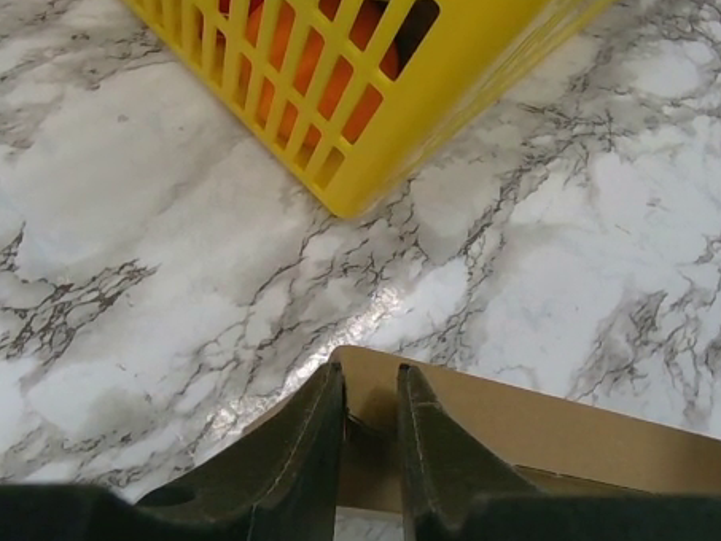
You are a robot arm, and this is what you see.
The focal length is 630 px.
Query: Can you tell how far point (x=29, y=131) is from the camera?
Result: 11.9 inches
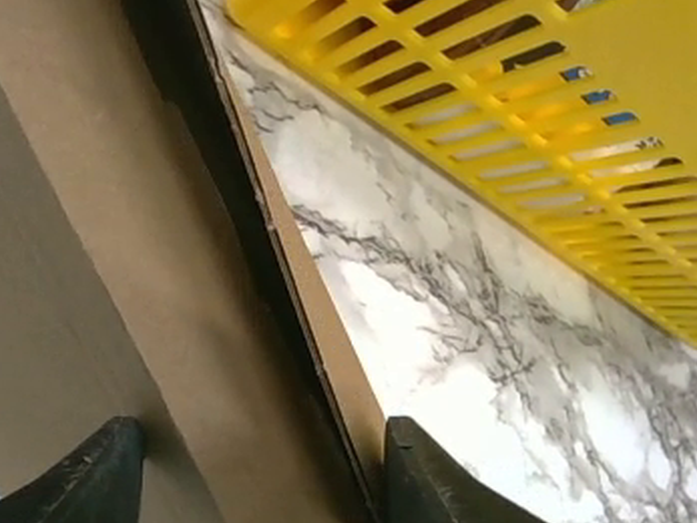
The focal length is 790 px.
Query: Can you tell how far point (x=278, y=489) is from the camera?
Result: 5.7 inches
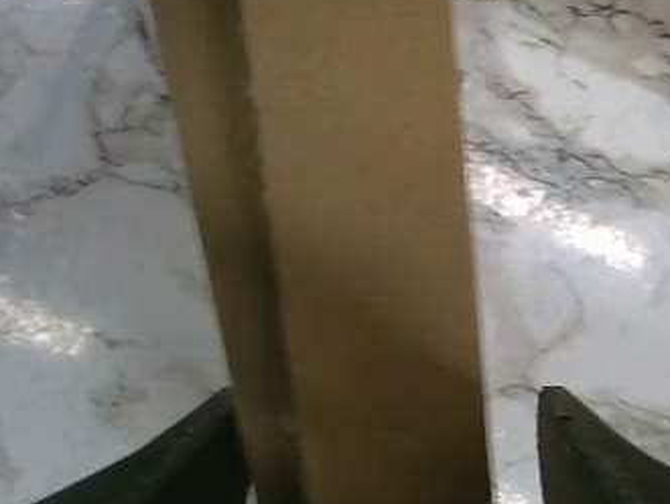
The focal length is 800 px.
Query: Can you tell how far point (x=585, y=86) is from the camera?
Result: 9.7 inches
